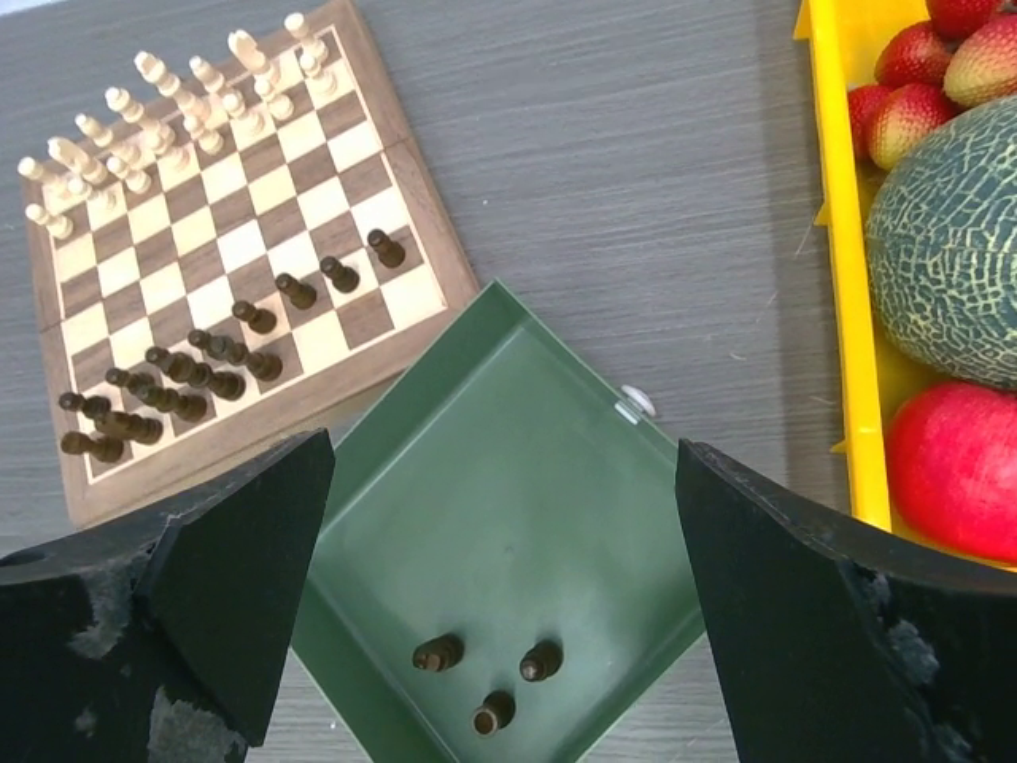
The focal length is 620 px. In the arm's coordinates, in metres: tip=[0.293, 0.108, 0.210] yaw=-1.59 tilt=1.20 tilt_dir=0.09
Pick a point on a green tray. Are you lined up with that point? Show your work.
Green tray: pixel (502, 515)
Where the gripper would land, going straight down: (601, 523)
Gap right in the image ≈ -0.053 m
Gap up in the image ≈ 0.004 m
Image right, in the arm's axes = (cos(yaw), sin(yaw)) = (cos(-1.59), sin(-1.59)) = (-0.019, -1.000)
Image up, in the arm's axes = (-sin(yaw), cos(yaw)) = (1.000, -0.019)
Move = gap right × image right + gap up × image up = -0.053 × (-0.019, -1.000) + 0.004 × (1.000, -0.019) = (0.005, 0.053) m
Target = tip + move = (0.293, 0.108) + (0.005, 0.053) = (0.298, 0.161) m
Distance to move = √(0.005² + 0.053²) = 0.053 m
Lined up (within 0.02 m)? 0.053 ≥ 0.02, so no
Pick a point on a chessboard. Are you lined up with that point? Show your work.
Chessboard: pixel (262, 162)
Where the gripper would land, going straight down: (601, 523)
Gap right in the image ≈ -0.213 m
Gap up in the image ≈ 0.235 m
Image right, in the arm's axes = (cos(yaw), sin(yaw)) = (cos(-1.59), sin(-1.59)) = (-0.019, -1.000)
Image up, in the arm's axes = (-sin(yaw), cos(yaw)) = (1.000, -0.019)
Move = gap right × image right + gap up × image up = -0.213 × (-0.019, -1.000) + 0.235 × (1.000, -0.019) = (0.239, 0.209) m
Target = tip + move = (0.293, 0.108) + (0.239, 0.209) = (0.532, 0.317) m
Distance to move = √(0.239² + 0.209²) = 0.317 m
Lined up (within 0.02 m)? 0.317 ≥ 0.02, so no
